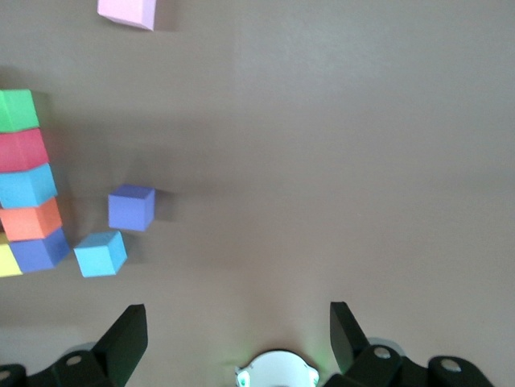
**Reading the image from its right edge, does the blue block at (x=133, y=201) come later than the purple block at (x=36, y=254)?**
no

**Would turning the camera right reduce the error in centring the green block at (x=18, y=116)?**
no

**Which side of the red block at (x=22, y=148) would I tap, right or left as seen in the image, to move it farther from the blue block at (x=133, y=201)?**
right

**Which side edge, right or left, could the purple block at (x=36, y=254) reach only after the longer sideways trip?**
right

